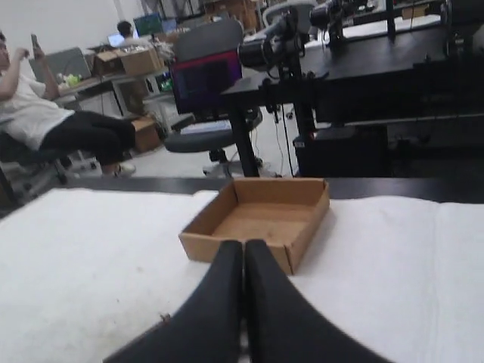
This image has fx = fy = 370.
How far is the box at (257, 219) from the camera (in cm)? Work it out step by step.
True span ≈ 16.8 cm
Edge pixels: (201, 211), (317, 228)
Apparent span = sqrt((317 - 201)^2 + (228 - 211)^2) = 117 px
Depth = focal length * true span / apparent span = 370 * 16.8 / 117 = 53.1 cm
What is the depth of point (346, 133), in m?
1.80
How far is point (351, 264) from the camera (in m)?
0.42
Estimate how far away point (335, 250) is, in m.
0.44
